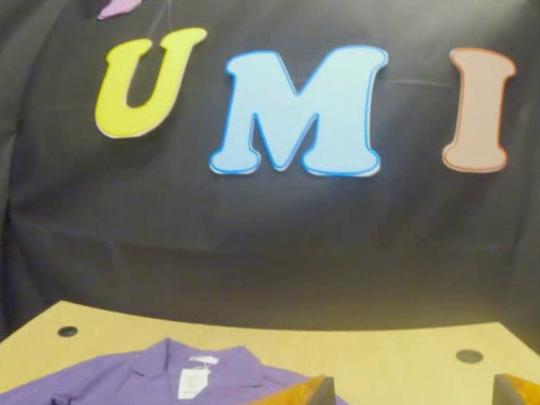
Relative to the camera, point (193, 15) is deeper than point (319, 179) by 0.10 meters.
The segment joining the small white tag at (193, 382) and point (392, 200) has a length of 0.52 meters.
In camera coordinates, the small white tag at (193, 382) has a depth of 0.47 meters.
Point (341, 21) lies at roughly 0.66 meters from the camera.
